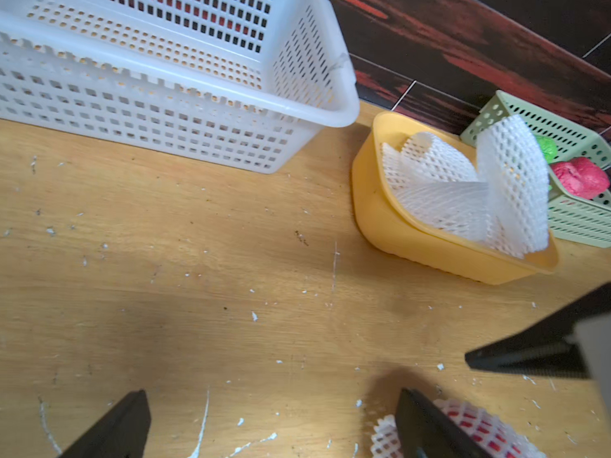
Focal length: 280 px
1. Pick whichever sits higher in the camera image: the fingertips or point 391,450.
The fingertips are higher in the camera image.
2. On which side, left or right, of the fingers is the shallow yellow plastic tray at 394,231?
That's right.
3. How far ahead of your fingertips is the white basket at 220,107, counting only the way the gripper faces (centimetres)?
Roughly 16.5 cm ahead of the tips.
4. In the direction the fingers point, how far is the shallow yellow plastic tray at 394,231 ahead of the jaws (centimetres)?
About 19.4 cm along the axis.
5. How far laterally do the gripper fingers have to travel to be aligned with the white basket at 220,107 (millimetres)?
34 mm left, roughly.
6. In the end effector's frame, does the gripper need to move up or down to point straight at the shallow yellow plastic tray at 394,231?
It's down.
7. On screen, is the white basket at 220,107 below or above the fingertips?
The white basket at 220,107 appears above the fingertips in the 2D image.
